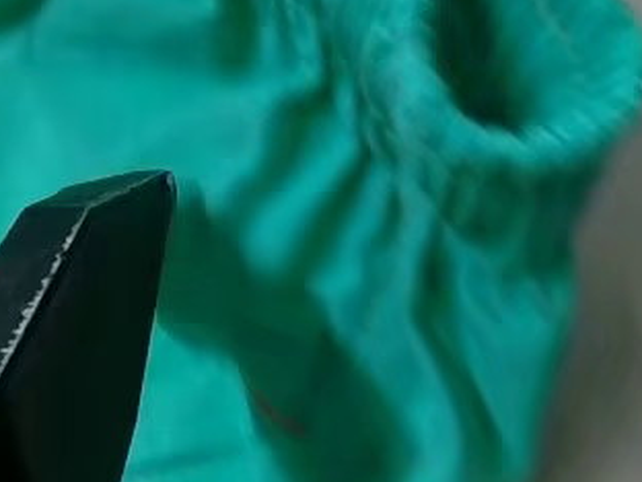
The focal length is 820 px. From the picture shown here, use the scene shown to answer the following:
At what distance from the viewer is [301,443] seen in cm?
10.2

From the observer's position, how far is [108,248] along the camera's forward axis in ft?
0.257

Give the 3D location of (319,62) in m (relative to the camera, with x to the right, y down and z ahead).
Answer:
(0.000, -0.024, 0.108)

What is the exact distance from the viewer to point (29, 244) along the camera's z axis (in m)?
0.073

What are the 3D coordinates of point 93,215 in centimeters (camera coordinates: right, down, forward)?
(-2.1, -0.3, 7.6)

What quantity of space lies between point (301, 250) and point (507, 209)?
0.114 feet

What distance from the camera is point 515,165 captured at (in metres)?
0.076

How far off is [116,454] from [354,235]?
39 millimetres

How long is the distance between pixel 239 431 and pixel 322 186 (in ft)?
0.107

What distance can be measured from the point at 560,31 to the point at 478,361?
37mm

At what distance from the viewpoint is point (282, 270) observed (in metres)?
0.108

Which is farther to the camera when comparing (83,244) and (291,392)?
(291,392)

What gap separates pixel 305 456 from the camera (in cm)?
10.2

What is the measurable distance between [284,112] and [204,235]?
0.068 feet

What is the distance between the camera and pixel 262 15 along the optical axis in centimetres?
11.5

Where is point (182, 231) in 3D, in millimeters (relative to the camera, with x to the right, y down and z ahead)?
(-18, -2, 111)

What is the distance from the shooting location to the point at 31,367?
0.208 ft

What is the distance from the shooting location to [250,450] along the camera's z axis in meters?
0.104

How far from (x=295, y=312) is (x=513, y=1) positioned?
0.047m
